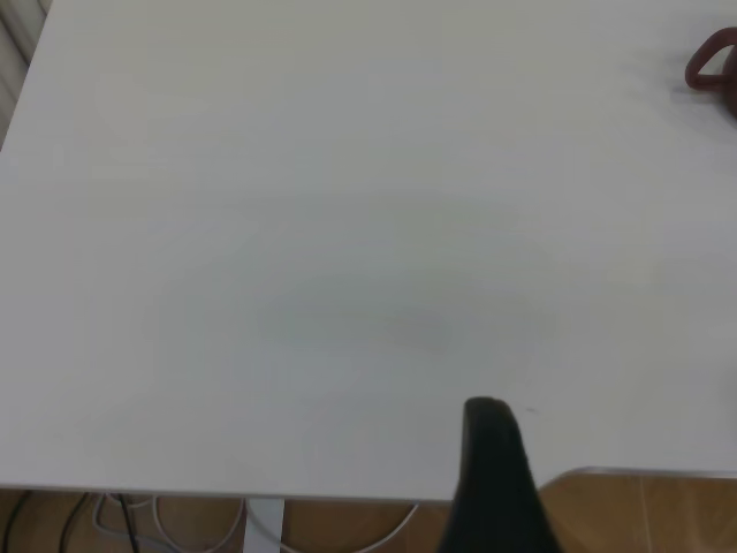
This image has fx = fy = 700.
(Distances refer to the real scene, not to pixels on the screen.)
The distance of the spot at pixel (235, 239) from the spot at pixel (227, 355) is about 9.1 centimeters.
Taking depth into account, the spot at pixel (142, 346) and the spot at pixel (182, 136) are 17.7 centimeters apart.
The range from the camera to the spot at pixel (711, 250) is 50.9 centimeters.
